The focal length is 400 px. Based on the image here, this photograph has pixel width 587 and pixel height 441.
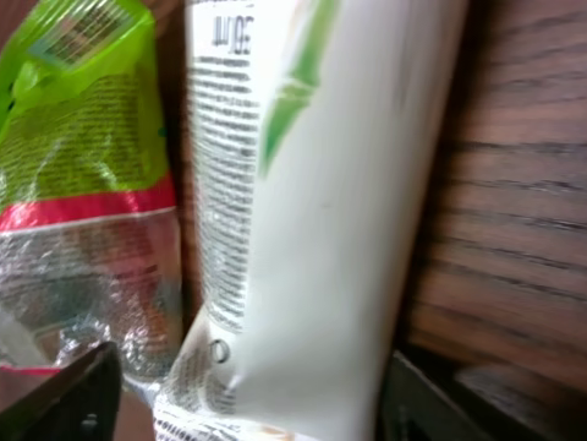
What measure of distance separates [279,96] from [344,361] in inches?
2.26

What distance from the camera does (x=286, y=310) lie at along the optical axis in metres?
0.085

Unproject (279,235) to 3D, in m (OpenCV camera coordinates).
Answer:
(-0.003, 0.003, 0.080)

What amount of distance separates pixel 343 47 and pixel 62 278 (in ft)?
0.390

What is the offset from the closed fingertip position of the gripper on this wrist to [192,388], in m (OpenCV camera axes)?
(-0.017, 0.011, 0.011)

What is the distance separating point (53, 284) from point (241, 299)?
0.276ft

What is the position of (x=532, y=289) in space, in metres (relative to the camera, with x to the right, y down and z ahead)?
(0.045, 0.013, 0.080)

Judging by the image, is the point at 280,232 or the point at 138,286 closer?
the point at 280,232

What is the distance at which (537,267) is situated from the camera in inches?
3.11

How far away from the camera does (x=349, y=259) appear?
81 millimetres

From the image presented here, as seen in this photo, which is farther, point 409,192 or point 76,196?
point 76,196

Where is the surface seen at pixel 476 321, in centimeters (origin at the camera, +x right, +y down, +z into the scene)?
(3.8, 2.1, 8.7)

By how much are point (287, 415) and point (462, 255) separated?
0.179ft

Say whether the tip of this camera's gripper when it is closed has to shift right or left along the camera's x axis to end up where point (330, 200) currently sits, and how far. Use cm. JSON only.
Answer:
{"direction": "right", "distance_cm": 1.7}

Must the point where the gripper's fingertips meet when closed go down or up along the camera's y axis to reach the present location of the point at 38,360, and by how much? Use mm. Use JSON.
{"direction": "down", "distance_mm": 22}

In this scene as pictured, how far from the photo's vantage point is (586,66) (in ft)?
0.235

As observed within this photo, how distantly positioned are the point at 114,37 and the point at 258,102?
83 millimetres

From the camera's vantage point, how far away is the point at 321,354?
0.287 ft

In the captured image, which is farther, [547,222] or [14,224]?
[14,224]

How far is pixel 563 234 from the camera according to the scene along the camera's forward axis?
0.076 m

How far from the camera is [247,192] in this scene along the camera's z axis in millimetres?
80

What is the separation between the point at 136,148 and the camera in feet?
0.428

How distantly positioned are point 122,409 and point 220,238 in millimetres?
166

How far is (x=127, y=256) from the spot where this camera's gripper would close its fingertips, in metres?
0.065

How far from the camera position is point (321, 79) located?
0.069 meters
